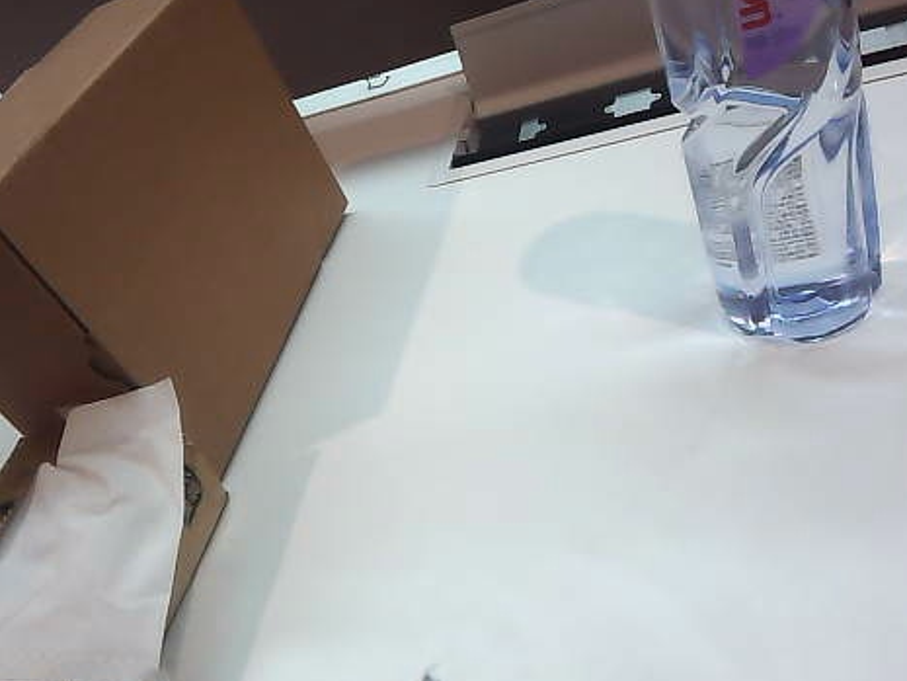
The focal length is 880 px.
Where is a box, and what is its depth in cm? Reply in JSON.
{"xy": [118, 256], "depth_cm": 39.1}
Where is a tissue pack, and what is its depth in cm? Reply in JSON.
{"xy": [41, 607], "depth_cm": 33.7}
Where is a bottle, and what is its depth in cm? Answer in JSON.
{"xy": [763, 120], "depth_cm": 29.7}
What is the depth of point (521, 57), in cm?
60.8
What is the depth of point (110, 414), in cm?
39.1
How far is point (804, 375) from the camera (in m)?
0.346
